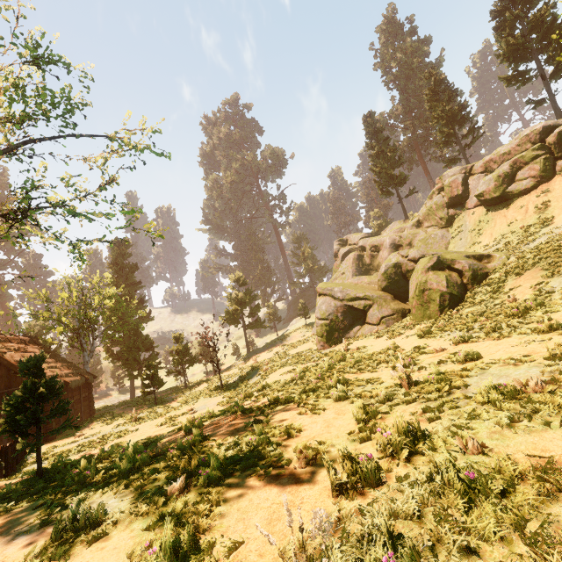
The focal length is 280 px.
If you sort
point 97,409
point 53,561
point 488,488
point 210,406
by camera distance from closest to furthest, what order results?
point 488,488 < point 53,561 < point 210,406 < point 97,409

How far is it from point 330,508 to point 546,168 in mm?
25241

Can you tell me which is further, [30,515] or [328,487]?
[30,515]

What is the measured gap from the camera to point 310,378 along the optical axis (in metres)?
11.0

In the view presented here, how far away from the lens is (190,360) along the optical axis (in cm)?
3158

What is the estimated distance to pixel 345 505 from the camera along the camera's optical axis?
325 centimetres

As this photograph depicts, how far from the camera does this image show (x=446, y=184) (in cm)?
2561

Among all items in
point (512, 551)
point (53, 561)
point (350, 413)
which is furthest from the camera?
point (350, 413)

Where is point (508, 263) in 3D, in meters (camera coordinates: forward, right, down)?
(15.42, 12.51, -0.94)

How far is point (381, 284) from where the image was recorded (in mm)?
20656

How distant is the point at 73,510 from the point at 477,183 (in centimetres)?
3045

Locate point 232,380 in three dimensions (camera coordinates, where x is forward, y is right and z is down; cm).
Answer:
(2448, -425, 868)

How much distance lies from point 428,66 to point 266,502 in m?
64.0

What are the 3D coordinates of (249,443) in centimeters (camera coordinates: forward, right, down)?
(601, -67, 348)

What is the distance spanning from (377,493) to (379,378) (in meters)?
5.65

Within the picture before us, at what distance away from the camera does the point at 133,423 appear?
17.0 metres

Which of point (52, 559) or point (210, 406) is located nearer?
point (52, 559)

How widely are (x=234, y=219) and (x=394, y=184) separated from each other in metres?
46.0

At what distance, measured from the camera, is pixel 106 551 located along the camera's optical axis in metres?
3.56

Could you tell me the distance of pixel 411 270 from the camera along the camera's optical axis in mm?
19797

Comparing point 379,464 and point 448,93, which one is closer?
point 379,464

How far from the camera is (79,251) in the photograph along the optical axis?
12.8 m

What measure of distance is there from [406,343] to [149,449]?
1107 cm
